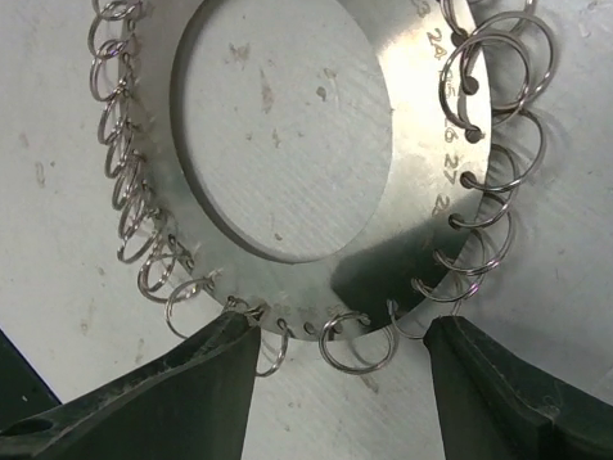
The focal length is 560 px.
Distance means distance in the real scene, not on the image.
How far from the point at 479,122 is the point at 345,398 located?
0.104 meters

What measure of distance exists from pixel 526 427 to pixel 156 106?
173 mm

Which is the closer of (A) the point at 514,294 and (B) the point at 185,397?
(B) the point at 185,397

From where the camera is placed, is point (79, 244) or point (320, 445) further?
point (79, 244)

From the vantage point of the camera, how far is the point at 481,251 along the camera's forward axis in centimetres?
15.1

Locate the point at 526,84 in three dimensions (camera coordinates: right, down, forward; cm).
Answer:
(5.4, -3.6, 13.5)

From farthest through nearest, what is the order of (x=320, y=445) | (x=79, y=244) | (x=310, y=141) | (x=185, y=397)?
1. (x=79, y=244)
2. (x=320, y=445)
3. (x=310, y=141)
4. (x=185, y=397)

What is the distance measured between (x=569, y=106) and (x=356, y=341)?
0.315ft

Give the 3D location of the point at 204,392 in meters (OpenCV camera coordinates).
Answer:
(-0.018, 0.030, 0.102)

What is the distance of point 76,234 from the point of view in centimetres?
25.5

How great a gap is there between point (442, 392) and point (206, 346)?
0.189 ft

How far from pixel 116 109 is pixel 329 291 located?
0.358 feet

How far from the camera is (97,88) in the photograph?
0.224m

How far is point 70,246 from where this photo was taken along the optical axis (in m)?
0.260

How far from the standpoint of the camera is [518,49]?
135mm

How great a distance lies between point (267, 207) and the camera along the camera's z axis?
190 millimetres

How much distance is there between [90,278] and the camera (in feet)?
0.841

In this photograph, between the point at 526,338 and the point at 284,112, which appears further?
the point at 284,112

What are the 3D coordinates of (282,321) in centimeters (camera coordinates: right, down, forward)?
(-0.8, 3.2, 19.5)

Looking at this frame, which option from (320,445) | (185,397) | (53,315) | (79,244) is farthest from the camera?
(53,315)

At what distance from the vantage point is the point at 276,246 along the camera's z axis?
0.191 metres

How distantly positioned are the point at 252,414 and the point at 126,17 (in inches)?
6.02

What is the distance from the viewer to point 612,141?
0.415 feet
